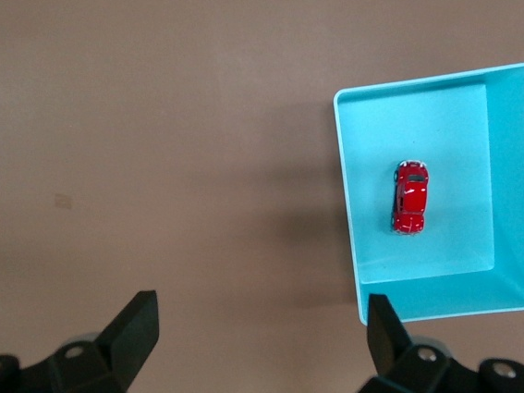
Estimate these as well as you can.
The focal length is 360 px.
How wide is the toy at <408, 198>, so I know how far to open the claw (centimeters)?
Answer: 4.4
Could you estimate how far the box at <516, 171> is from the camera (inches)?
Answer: 18.9
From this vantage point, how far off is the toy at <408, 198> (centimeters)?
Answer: 51.6
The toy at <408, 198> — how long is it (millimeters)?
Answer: 108
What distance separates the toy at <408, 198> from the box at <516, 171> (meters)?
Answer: 0.145
